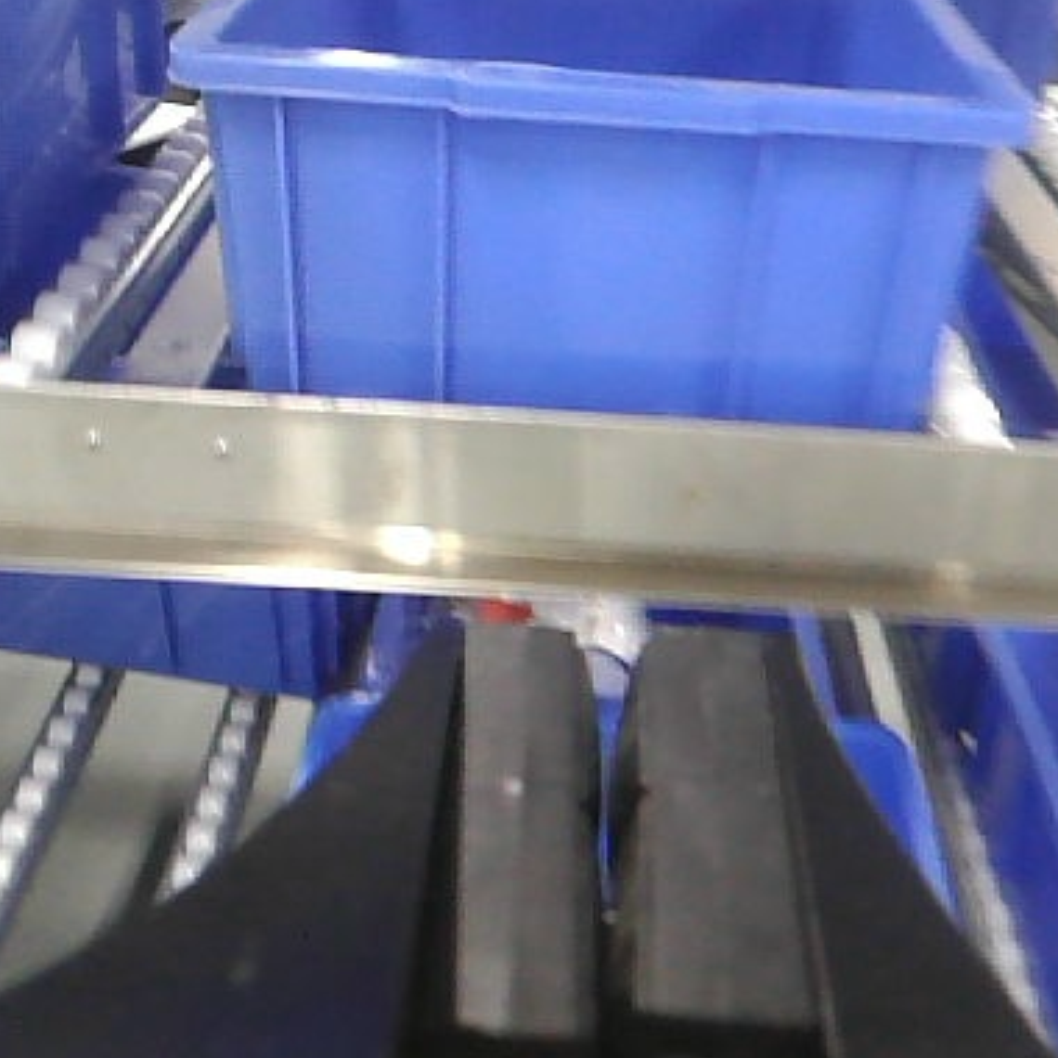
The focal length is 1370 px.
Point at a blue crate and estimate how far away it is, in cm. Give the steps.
Position in the image: (566, 143)
Edges: (213, 120), (980, 167)
Size in pixels = sqrt((980 - 213)**2 + (167 - 120)**2) = 768 px
True size ~ 31.7 cm
Distance = focal length * true size / size in pixels = 1370 * 31.7 / 768 = 56.5 cm
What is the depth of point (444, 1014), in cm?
7.8
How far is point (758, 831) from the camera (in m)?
0.09
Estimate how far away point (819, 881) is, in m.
0.09
